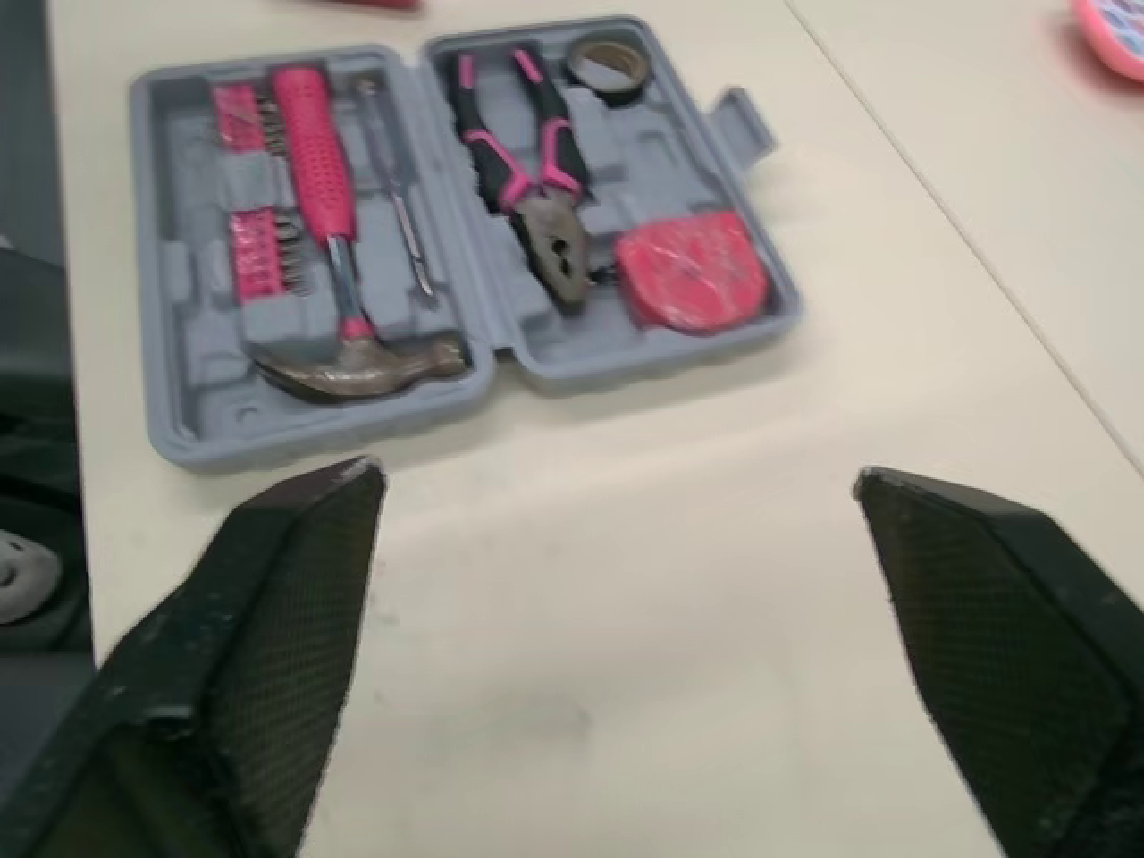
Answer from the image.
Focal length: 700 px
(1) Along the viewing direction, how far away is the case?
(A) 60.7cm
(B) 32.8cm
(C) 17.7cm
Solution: (B) 32.8cm
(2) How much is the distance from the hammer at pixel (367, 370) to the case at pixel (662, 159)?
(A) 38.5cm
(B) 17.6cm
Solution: (B) 17.6cm
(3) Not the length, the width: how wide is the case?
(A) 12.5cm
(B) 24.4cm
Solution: (B) 24.4cm
